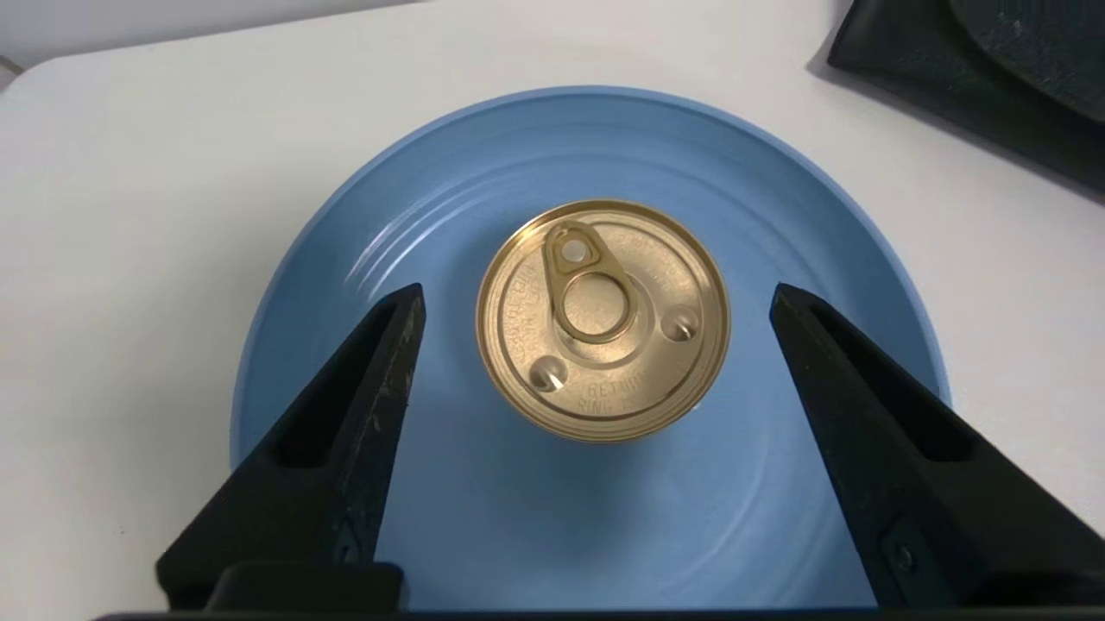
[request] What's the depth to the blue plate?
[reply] Looks like 17.1 centimetres.
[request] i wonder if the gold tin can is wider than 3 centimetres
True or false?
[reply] True.
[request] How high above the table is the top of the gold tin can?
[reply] It reaches 4.6 centimetres.
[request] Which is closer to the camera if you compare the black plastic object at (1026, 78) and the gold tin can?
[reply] The closer one is the gold tin can.
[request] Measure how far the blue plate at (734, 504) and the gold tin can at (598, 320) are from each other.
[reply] About 7.4 centimetres.
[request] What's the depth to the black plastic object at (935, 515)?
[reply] 7.1 centimetres, roughly.
